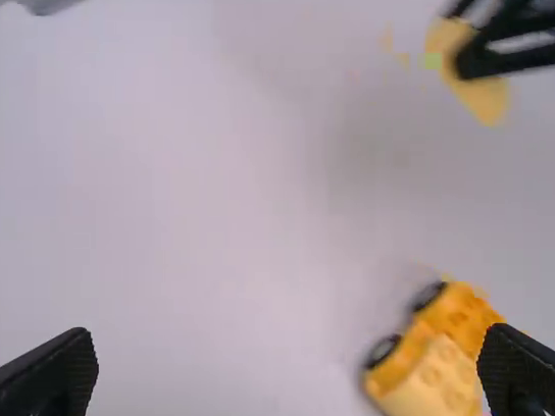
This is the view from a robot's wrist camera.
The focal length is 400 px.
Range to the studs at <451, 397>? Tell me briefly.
Roughly 20.1 cm from the viewpoint.

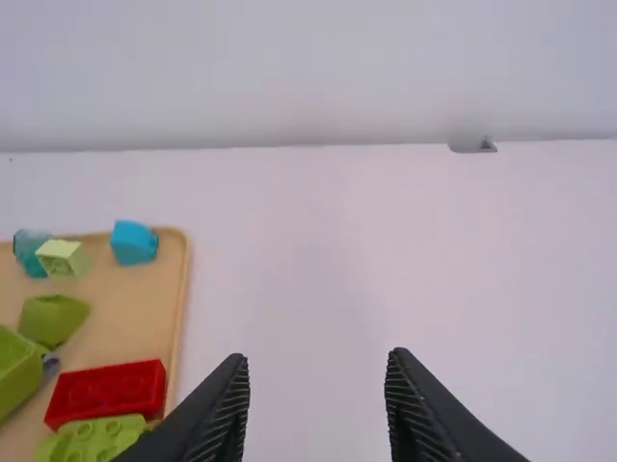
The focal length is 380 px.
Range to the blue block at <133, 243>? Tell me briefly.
Roughly 34.0 cm from the viewpoint.

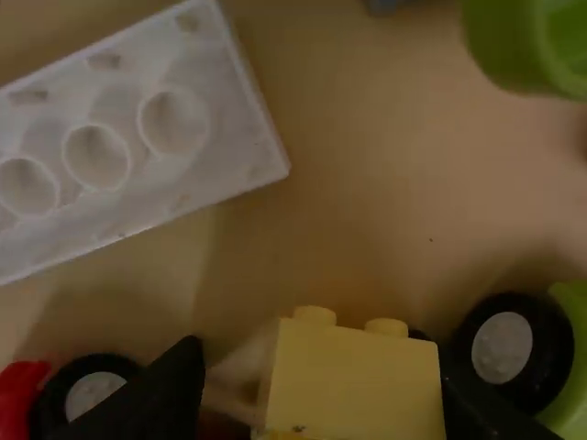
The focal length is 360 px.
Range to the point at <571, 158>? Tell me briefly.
Roughly 7.9 cm from the viewpoint.

